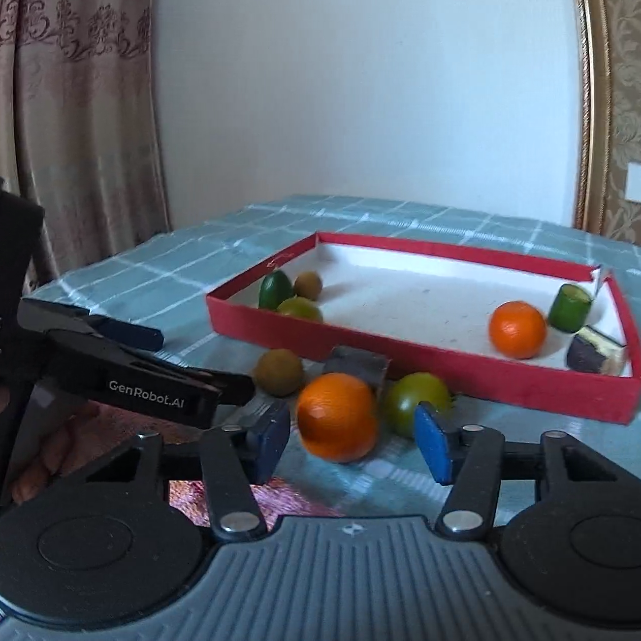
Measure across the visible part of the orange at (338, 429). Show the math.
Actual size ≈ 4.3 cm
Edges: (328, 373), (344, 462)
Size in pixels = √((344 - 328)² + (462 - 373)²) = 90 px
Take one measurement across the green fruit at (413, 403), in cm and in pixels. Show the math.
Actual size ≈ 3.5 cm
Edges: (388, 422), (442, 382)
Size in pixels = √((442 - 388)² + (422 - 382)²) = 67 px
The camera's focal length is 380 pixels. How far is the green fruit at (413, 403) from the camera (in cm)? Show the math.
Depth = focal length · actual size / size in pixels = 380 · 3.5 / 67 = 19.9 cm
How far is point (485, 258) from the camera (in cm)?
36.2
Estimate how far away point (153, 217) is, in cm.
114.2
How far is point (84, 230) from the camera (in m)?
0.895
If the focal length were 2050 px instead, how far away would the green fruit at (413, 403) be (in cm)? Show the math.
Depth = focal length · actual size / size in pixels = 2050 · 3.5 / 67 = 107.1 cm
